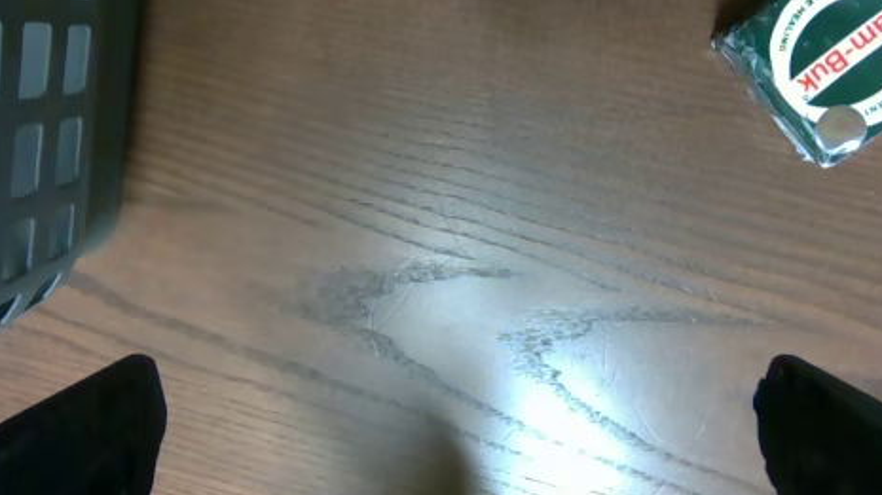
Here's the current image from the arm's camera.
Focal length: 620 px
[INFO] the small green Zam-Buk box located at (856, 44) alignment move from the gripper's centerline: Right: 0.14 m / up: 0.02 m.
[INFO] the small green Zam-Buk box depth along approach from fingertips: 0.14 m.
